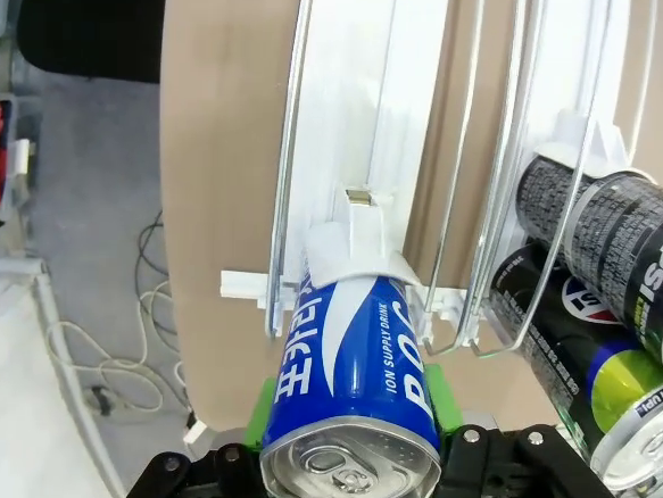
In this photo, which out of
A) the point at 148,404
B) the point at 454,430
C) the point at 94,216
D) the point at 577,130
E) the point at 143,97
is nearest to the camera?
the point at 454,430

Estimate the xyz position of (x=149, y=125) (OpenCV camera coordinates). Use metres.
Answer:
(-0.515, -0.353, 1.062)

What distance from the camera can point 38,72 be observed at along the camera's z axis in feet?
3.169

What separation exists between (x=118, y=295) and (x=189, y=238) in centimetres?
121.0

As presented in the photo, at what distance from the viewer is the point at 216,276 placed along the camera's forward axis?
238 mm

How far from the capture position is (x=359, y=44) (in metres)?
0.186

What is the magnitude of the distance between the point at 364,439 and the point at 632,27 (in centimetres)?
27.3

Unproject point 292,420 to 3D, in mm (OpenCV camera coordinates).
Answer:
(-10, 43, 97)

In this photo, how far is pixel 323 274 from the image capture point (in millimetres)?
163

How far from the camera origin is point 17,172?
0.952 metres

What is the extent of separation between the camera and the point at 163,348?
132.9 cm

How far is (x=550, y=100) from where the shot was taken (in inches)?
7.80

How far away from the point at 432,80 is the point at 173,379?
1452 mm

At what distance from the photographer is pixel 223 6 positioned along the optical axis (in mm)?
178

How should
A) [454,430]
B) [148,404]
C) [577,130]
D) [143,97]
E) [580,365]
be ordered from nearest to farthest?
1. [454,430]
2. [580,365]
3. [577,130]
4. [143,97]
5. [148,404]

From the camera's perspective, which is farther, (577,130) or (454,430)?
(577,130)

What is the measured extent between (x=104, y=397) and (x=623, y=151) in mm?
1747

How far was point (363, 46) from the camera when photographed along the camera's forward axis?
0.187m

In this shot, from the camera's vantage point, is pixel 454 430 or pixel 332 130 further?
pixel 332 130

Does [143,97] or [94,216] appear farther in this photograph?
[94,216]

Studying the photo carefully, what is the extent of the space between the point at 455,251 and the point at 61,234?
1337 mm

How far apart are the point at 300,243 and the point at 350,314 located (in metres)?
0.098

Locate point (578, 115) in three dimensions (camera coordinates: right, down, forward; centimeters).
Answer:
(13.9, -7.7, 19.7)
